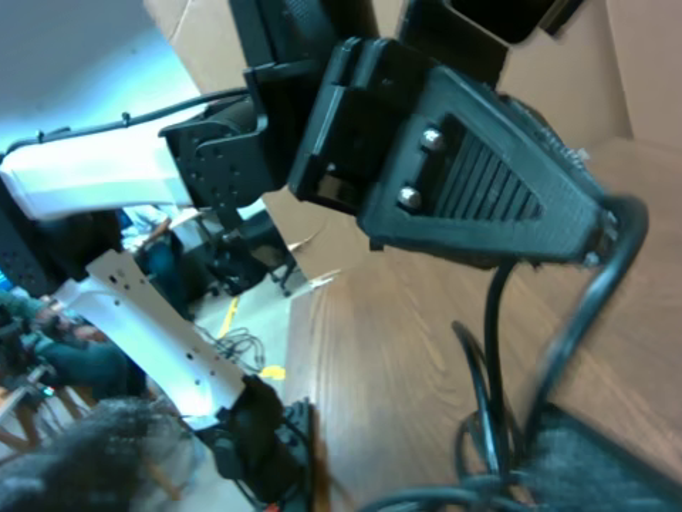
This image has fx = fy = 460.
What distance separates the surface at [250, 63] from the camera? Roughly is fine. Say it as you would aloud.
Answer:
twenty-five centimetres
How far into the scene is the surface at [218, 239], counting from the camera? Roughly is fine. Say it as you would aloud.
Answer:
three hundred forty-eight centimetres
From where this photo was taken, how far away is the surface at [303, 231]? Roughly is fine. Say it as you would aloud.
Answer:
one hundred centimetres
